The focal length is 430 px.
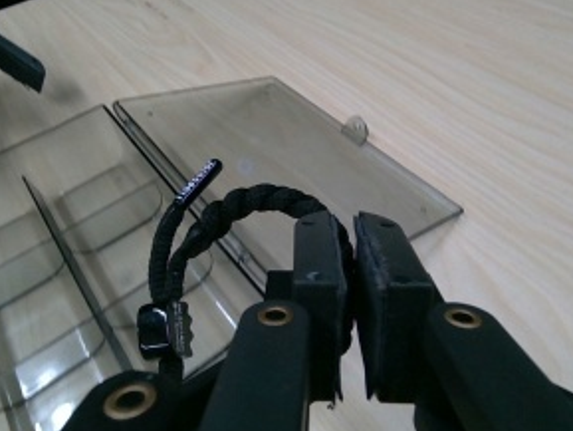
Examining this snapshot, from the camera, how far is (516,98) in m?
0.298

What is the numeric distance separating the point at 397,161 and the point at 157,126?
6.90 inches

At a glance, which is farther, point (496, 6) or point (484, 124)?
point (496, 6)

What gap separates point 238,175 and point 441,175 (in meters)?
0.126

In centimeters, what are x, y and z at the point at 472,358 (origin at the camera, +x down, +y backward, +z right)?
(1.9, -5.8, 2.5)

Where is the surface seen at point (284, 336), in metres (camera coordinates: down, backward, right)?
(0.018, -0.064, 0.000)

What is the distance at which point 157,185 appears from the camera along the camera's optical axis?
280mm

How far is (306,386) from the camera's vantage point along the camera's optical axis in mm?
55

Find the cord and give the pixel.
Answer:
(221, 223)

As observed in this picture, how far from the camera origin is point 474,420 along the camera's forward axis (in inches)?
2.01

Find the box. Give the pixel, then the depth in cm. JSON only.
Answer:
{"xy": [30, 275], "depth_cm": 23.5}

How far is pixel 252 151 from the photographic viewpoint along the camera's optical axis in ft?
0.956

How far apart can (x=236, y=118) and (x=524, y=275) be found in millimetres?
212

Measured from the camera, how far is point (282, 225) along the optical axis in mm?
250

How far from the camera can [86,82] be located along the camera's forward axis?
366 mm

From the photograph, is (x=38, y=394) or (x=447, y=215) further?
(x=447, y=215)

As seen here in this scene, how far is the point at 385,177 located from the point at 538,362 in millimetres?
128

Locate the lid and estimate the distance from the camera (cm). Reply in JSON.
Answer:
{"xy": [278, 155], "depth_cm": 28.6}

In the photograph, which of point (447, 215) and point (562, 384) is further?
point (447, 215)

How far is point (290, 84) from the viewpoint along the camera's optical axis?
334mm
